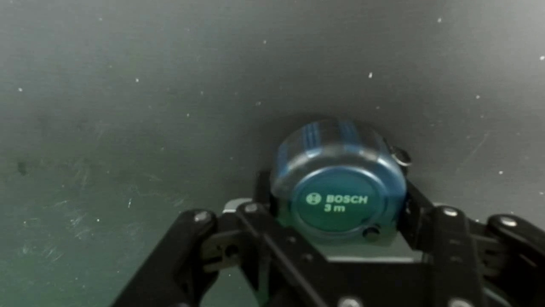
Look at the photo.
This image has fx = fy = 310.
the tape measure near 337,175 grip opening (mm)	58
